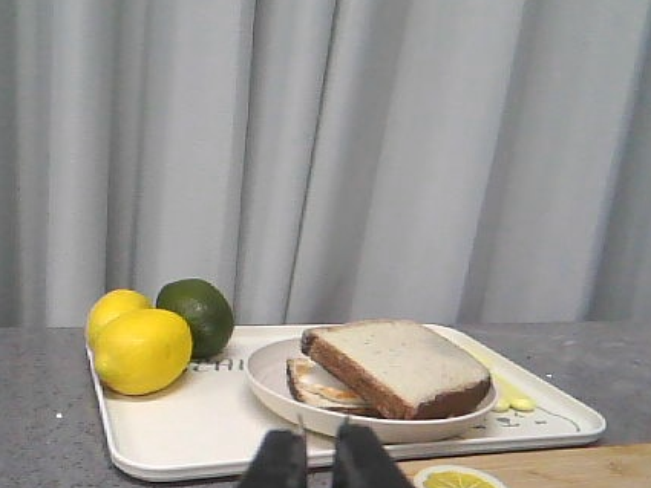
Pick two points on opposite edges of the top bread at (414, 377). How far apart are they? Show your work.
Actual span ≈ 11.4 cm
Edge pixels: (337, 326), (467, 412)
Span in pixels = √((467 - 337)² + (412 - 326)²) = 156 px
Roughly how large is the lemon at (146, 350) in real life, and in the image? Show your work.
Actual span ≈ 7.2 cm
Edge pixels: (94, 358), (191, 344)
Span in pixels = √((191 - 94)² + (358 - 344)²) = 98 px
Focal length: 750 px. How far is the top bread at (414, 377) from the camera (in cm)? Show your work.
Depth = focal length × actual span / span in pixels = 750 × 11.4 / 156 = 54.8 cm
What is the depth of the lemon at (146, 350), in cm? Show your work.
Depth = focal length × actual span / span in pixels = 750 × 7.2 / 98 = 55.1 cm
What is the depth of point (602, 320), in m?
0.918
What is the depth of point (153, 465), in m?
0.446
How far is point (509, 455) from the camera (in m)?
0.500
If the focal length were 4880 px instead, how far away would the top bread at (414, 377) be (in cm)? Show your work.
Depth = focal length × actual span / span in pixels = 4880 × 11.4 / 156 = 356.6 cm
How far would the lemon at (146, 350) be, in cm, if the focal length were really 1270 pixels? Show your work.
Depth = focal length × actual span / span in pixels = 1270 × 7.2 / 98 = 93.3 cm
